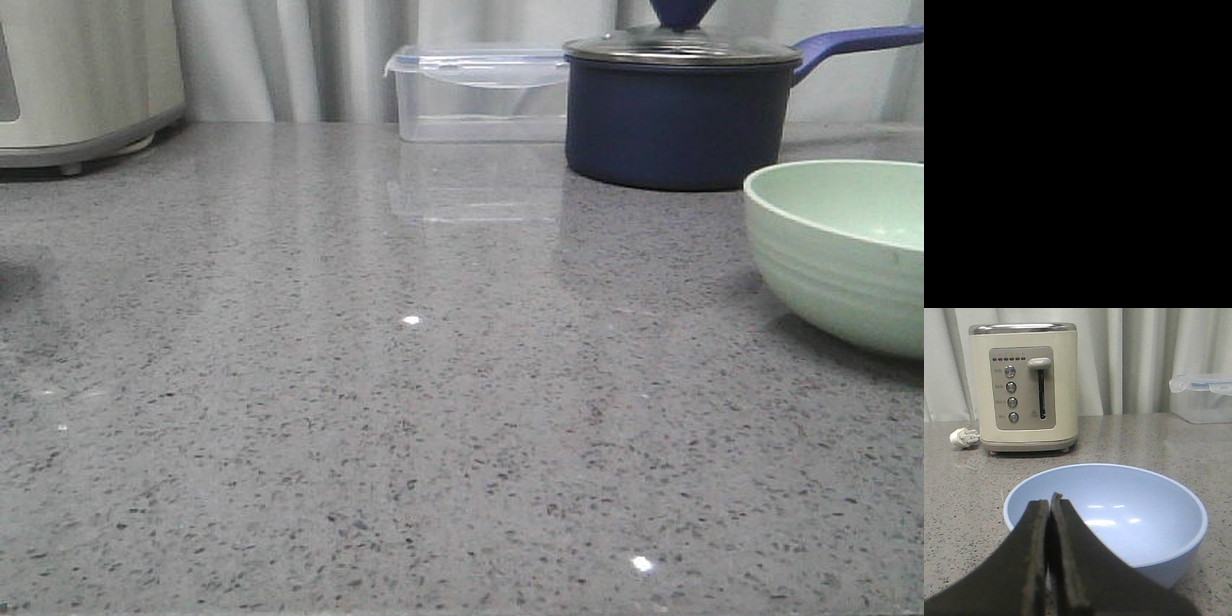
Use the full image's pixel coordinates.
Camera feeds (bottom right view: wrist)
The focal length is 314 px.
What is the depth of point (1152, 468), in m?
0.41
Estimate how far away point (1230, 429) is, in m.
0.55
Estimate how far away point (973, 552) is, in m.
0.26
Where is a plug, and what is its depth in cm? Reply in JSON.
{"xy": [963, 438], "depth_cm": 49.6}
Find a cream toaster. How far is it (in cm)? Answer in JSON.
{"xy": [1025, 385], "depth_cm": 41.7}
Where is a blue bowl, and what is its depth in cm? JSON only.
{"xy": [1118, 513], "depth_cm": 27.2}
